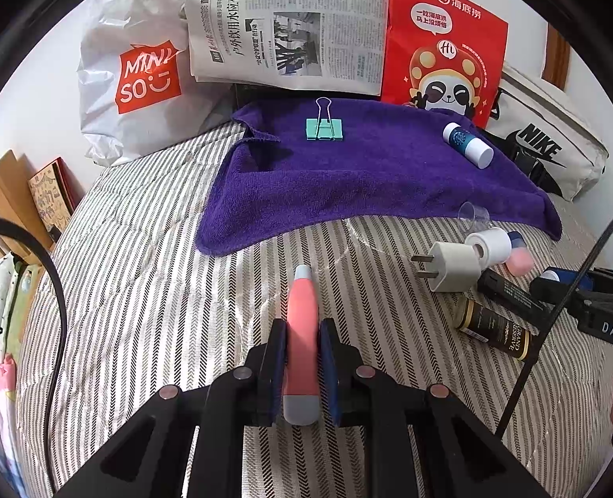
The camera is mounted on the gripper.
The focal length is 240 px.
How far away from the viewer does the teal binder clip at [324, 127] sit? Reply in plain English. The range from the camera to the teal binder clip at [324, 127] is 25.6 centimetres.
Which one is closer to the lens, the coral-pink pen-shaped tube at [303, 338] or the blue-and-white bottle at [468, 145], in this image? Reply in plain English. When the coral-pink pen-shaped tube at [303, 338] and the blue-and-white bottle at [468, 145] are compared by distance to the camera, the closer is the coral-pink pen-shaped tube.
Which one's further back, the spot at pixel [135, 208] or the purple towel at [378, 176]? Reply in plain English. From the camera's viewpoint, the farther of the spot at pixel [135, 208] and the purple towel at [378, 176] is the spot at pixel [135, 208].
